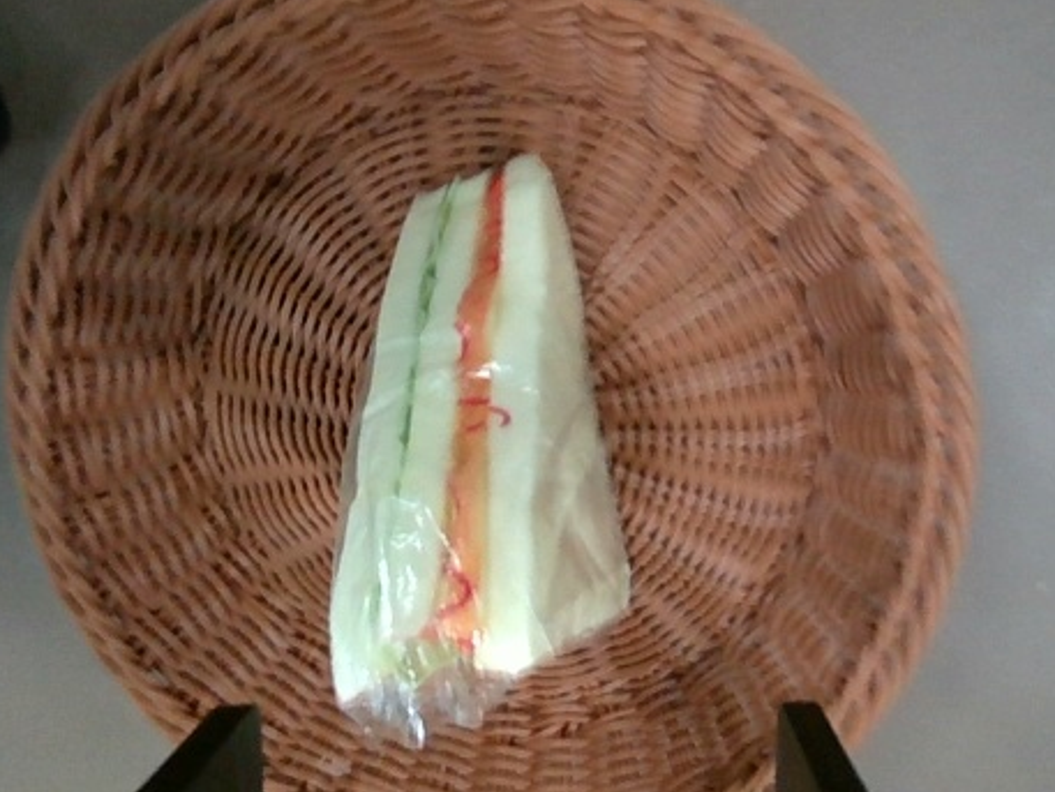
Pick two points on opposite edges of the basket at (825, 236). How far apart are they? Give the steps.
Real size ≈ 27.1 cm
Edge pixels: (124, 686), (854, 120)
Size in the image = √((854 - 124)² + (686 - 120)²) = 924 px
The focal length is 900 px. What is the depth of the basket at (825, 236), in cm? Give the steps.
Distance = focal length × real size / size in the image = 900 × 27.1 / 924 = 26.4 cm
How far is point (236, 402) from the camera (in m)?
0.295
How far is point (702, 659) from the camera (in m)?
0.305
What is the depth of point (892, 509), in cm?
27.3
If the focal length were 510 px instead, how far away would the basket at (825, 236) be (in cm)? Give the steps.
Distance = focal length × real size / size in the image = 510 × 27.1 / 924 = 15.0 cm
